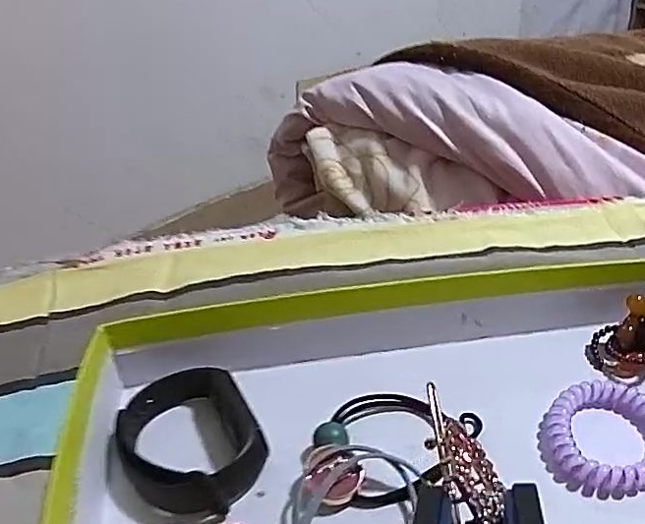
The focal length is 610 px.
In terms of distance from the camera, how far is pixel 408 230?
13.44 inches

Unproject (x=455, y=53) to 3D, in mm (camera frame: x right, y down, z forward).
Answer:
(133, -228, 617)

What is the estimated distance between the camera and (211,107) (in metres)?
1.253

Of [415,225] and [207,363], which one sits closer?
[207,363]

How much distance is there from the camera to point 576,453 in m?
0.196

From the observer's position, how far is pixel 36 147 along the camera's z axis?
1059mm

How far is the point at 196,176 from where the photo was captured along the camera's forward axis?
1.300 metres

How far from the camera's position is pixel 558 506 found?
7.19 inches

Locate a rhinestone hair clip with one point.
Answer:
(473,517)

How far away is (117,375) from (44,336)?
7.6cm

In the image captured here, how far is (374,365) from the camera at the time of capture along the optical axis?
252 mm

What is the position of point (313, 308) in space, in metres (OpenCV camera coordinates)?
(-0.004, 0.019, 0.249)

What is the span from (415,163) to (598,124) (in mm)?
182

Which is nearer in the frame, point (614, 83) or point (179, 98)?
point (614, 83)

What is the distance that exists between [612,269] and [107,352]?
224 millimetres

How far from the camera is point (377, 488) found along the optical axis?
0.648 feet

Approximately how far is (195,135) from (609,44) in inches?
33.06

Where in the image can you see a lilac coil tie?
(608,440)

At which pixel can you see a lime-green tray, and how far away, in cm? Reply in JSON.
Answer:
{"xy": [65, 488], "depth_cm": 17.8}

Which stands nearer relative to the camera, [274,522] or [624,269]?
[274,522]
